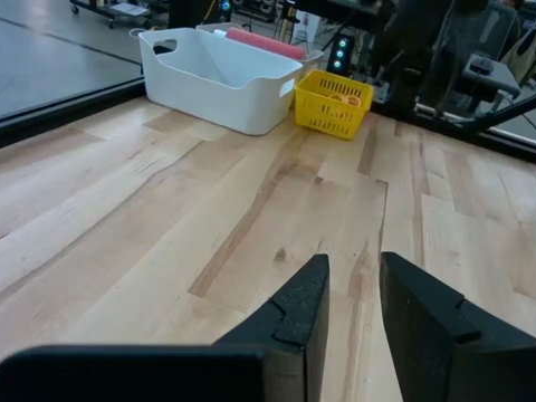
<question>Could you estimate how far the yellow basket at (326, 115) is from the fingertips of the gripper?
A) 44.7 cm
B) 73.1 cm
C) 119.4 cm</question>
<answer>A</answer>
